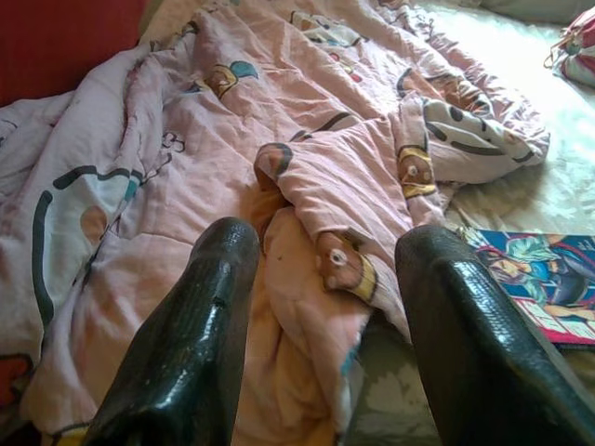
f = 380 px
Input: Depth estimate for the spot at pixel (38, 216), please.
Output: 30.9 cm or so.
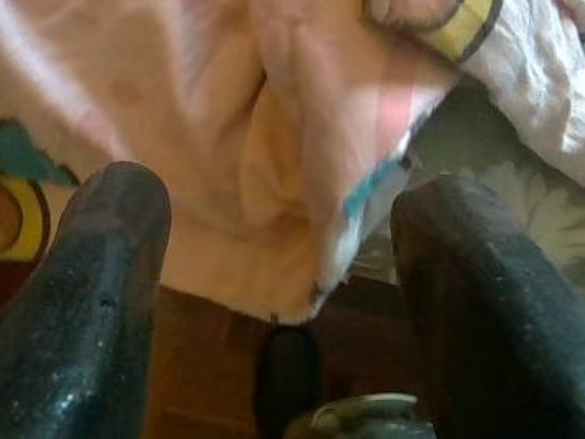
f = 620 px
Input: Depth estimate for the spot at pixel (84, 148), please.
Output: 26.8 cm or so.
